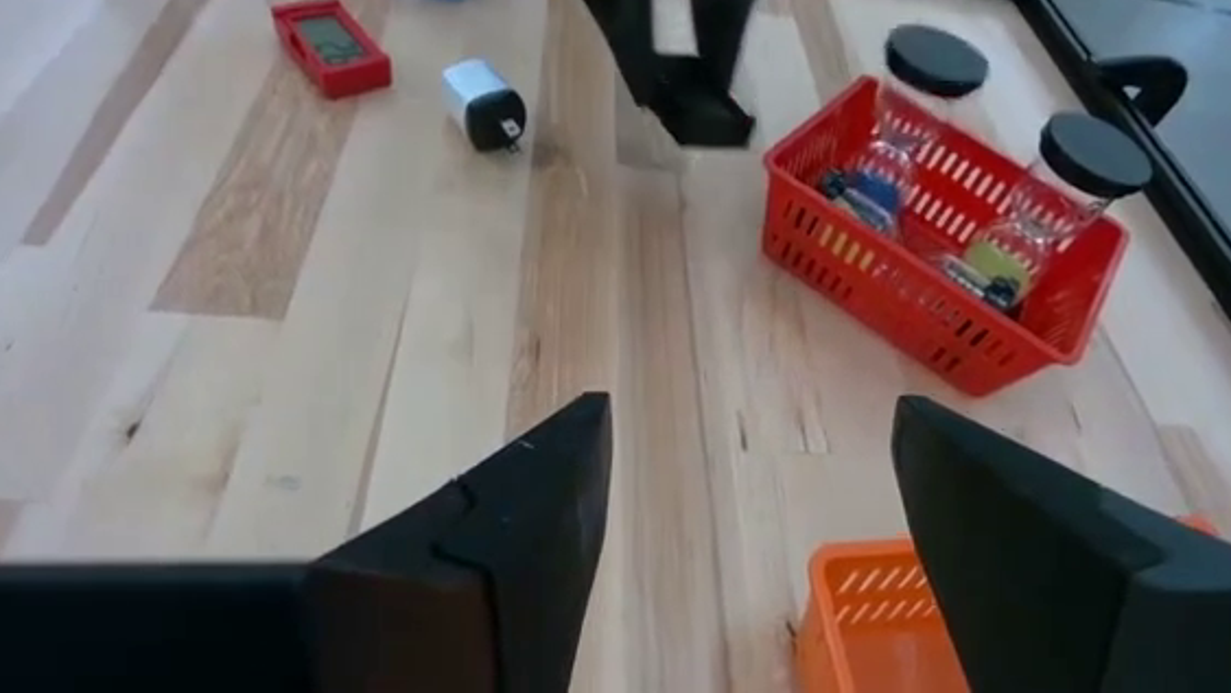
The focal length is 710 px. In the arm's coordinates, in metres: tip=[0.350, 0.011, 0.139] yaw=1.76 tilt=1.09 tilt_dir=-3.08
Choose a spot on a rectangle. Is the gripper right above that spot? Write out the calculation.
Rectangle: pixel (705, 114)
Where the gripper would land: (611, 675)
Offset right in the image ≈ 0.015 m
Offset up in the image ≈ 0.202 m
Image right, in the arm's axes = (cos(yaw), sin(yaw)) = (cos(1.76), sin(1.76)) = (-0.188, 0.982)
Image up, in the arm's axes = (-sin(yaw), cos(yaw)) = (-0.982, -0.188)
Move = offset right × image right + offset up × image up = 0.015 × (-0.188, 0.982) + 0.202 × (-0.982, -0.188) = (-0.201, -0.023) m
Goal = tip + move = (0.350, 0.011) + (-0.201, -0.023) = (0.149, -0.012) m
Length of the move = √((-0.201)² + (-0.023)²) = 0.202 m
Lined up (within 0.02 m)? 0.202 ≥ 0.02, so no
